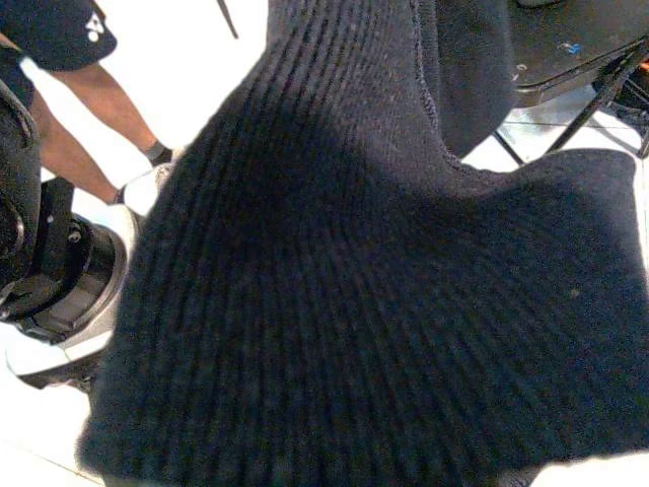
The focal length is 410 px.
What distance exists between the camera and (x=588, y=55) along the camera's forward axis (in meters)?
0.686

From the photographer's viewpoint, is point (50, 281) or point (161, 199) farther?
point (50, 281)

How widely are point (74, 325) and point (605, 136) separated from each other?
117.3 centimetres

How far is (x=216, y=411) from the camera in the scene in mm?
74

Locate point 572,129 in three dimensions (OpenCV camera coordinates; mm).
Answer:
(474, -207, 773)

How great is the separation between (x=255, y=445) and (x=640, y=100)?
1.191 meters

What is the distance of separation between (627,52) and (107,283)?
33.34 inches

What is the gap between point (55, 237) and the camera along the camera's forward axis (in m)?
0.207

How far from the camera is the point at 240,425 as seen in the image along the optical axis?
0.240ft

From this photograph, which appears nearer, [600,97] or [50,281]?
[50,281]

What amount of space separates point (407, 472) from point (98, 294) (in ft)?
0.719

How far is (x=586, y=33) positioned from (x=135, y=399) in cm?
88.9

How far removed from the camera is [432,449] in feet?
0.239

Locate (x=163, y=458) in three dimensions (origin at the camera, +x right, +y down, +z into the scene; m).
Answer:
(-0.028, 0.039, 0.072)

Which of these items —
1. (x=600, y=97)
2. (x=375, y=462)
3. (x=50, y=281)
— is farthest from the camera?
(x=600, y=97)

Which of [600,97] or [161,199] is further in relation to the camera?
[600,97]

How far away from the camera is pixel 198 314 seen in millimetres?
77

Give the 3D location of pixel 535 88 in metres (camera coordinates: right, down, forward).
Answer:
(0.358, -0.252, 0.686)

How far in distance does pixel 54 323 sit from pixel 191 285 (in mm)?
198

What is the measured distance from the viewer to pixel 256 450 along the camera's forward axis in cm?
7.2

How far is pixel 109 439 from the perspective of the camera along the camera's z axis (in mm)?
75

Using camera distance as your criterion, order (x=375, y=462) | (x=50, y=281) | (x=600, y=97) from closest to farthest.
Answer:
(x=375, y=462) < (x=50, y=281) < (x=600, y=97)

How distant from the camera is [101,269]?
237mm
